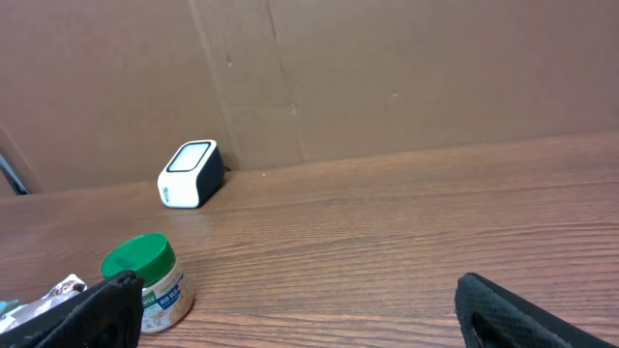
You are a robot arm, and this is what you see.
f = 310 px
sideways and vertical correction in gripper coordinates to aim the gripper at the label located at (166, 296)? Left by 0.144m; down by 0.175m.
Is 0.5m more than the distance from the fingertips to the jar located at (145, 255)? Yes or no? Yes.
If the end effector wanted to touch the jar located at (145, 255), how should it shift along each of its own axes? Left by 0.163m; down by 0.135m; forward by 0.177m.
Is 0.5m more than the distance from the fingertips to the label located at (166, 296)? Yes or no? Yes.
